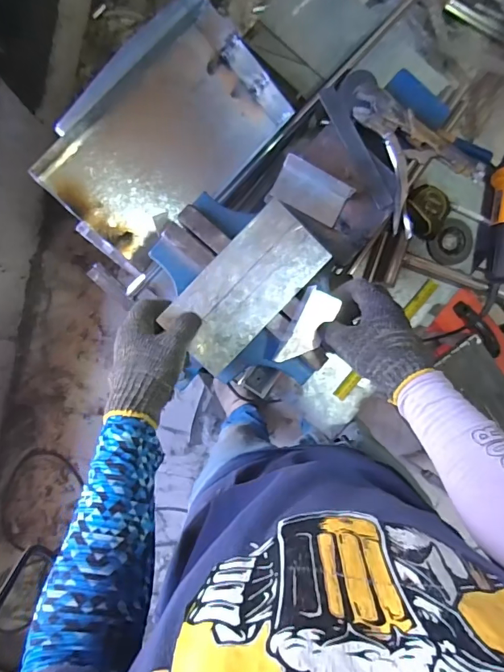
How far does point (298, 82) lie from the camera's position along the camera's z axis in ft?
2.50

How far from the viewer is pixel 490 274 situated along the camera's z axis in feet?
2.57

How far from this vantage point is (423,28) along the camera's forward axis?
1.27m

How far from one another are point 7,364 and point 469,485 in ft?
3.88

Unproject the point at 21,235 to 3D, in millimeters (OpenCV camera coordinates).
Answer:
(-602, -262, 1111)

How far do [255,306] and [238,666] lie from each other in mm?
363

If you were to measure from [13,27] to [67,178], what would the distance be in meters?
0.64

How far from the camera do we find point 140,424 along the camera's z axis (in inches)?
16.41

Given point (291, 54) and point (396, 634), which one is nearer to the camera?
point (396, 634)

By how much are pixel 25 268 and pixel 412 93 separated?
1.04 m

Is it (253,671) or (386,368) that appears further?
(386,368)

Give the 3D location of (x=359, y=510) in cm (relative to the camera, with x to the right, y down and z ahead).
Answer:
(9.3, 15.0, 36.6)

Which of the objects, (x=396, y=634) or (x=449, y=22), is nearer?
(x=396, y=634)

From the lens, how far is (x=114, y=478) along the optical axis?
39.1 centimetres

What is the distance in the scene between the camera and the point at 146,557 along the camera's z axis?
1.262 feet

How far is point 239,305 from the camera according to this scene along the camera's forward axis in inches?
20.41

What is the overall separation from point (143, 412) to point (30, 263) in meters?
0.97

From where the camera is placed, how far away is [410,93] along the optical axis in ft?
2.01

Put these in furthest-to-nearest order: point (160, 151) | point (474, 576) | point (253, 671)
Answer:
1. point (160, 151)
2. point (474, 576)
3. point (253, 671)

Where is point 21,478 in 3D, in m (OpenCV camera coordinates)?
(-0.662, 0.410, 1.223)

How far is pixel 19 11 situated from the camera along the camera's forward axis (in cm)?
97.8

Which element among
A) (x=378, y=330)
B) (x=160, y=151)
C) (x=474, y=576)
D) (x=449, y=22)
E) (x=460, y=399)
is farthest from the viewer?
(x=449, y=22)

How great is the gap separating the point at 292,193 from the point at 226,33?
303 millimetres
